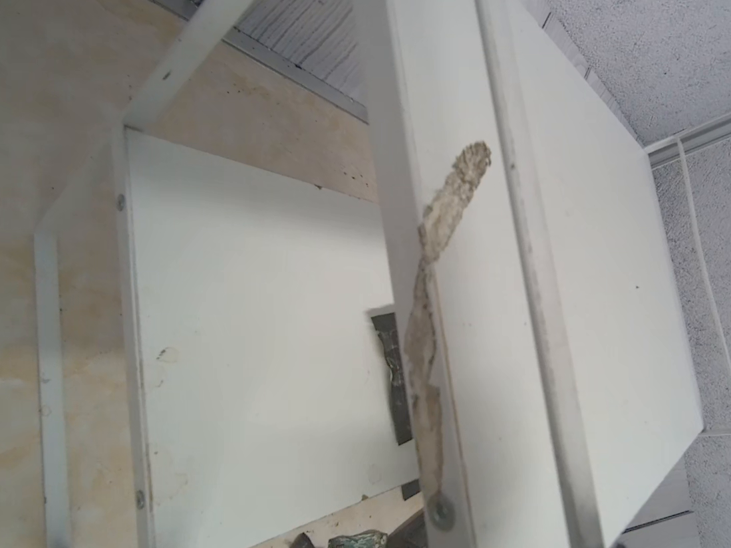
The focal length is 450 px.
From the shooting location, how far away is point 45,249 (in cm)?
35.9

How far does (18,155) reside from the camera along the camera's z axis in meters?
0.366

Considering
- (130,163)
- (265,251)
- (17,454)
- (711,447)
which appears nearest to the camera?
(130,163)

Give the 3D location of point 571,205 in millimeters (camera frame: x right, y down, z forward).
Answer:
(87, -27, 177)

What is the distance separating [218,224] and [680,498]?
2.653ft

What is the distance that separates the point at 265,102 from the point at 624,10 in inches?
16.93

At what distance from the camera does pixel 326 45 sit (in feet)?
1.762

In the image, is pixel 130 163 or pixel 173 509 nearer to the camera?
pixel 173 509

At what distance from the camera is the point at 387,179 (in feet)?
0.366

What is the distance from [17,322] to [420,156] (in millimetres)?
332

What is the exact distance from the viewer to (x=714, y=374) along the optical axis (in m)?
0.642

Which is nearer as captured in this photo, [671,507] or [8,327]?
[8,327]

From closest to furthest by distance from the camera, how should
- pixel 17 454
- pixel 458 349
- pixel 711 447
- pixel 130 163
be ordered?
pixel 458 349
pixel 130 163
pixel 17 454
pixel 711 447

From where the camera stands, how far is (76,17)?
41.7 centimetres

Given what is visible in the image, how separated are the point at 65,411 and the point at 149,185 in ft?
0.603

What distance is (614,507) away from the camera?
0.134 meters

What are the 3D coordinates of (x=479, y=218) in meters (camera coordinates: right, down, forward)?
(0.031, -0.013, 0.116)

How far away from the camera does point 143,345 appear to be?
0.225 metres

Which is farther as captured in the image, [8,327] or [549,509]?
[8,327]

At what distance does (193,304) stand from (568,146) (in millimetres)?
195

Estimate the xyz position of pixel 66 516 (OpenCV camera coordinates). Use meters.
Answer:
(-0.190, 0.149, 0.323)

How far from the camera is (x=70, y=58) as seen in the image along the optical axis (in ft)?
1.330

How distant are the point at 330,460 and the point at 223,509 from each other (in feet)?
0.205
